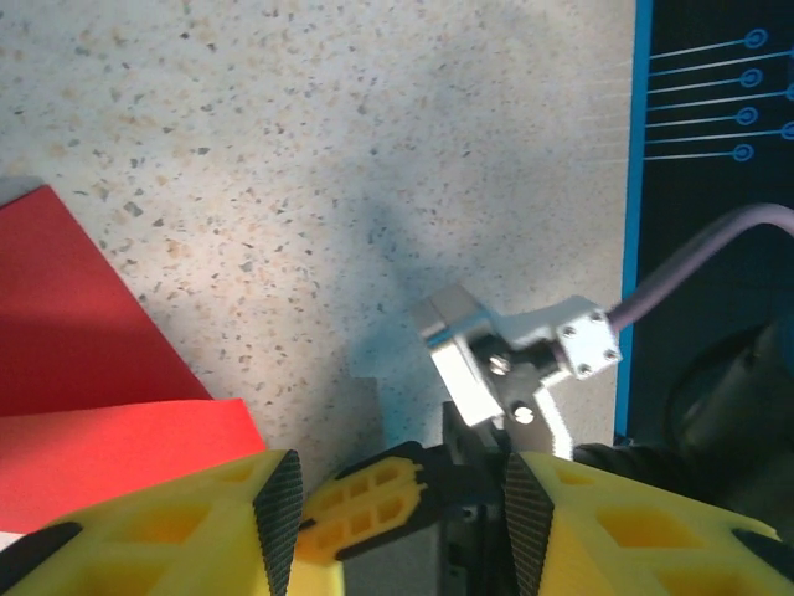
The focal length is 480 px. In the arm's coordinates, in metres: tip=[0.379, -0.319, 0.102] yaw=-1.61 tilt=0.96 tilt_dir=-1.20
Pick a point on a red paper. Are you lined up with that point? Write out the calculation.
Red paper: at (81, 347)
Where the gripper would land, going straight down: (174, 383)
Gap right in the picture ≈ -0.025 m
Gap up in the picture ≈ 0.016 m
Picture right, in the arm's axes = (cos(yaw), sin(yaw)) = (cos(-1.61), sin(-1.61)) = (-0.039, -0.999)
Picture up, in the arm's axes = (-sin(yaw), cos(yaw)) = (0.999, -0.039)
Move = gap right × picture right + gap up × picture up = -0.025 × (-0.039, -0.999) + 0.016 × (0.999, -0.039) = (0.017, 0.024) m
Goal = tip + move = (0.379, -0.319) + (0.017, 0.024) = (0.396, -0.295) m
Length of the move = √(0.017² + 0.024²) = 0.029 m
Lined up (within 0.02 m)? 0.029 ≥ 0.02, so no
